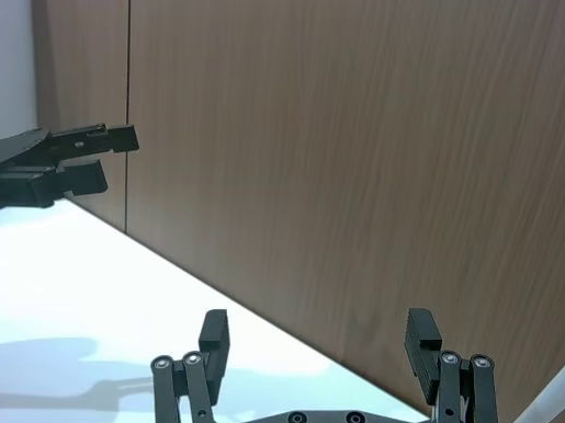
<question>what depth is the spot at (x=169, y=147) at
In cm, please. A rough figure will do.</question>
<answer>approximately 62 cm</answer>
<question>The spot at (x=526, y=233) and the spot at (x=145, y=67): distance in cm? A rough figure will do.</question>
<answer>approximately 53 cm</answer>
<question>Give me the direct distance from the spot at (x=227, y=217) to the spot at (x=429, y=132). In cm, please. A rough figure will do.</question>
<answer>approximately 28 cm</answer>
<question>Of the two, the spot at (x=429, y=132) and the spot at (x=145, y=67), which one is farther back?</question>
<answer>the spot at (x=145, y=67)</answer>
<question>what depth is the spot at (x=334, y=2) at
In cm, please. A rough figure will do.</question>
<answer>approximately 41 cm</answer>
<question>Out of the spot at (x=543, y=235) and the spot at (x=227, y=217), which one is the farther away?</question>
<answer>the spot at (x=227, y=217)</answer>
